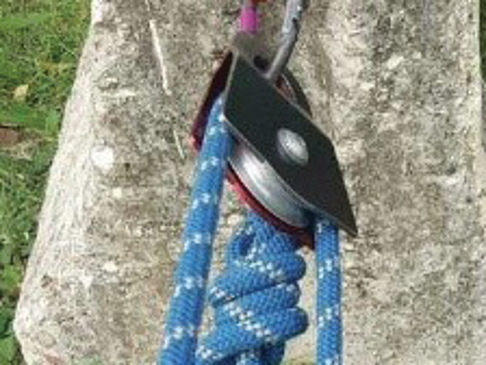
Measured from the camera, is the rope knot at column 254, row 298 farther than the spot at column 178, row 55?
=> no
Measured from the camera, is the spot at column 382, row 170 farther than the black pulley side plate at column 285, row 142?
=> yes
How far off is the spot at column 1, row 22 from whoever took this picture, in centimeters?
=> 192
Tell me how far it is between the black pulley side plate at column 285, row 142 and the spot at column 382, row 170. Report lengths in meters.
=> 0.38
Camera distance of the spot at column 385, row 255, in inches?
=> 59
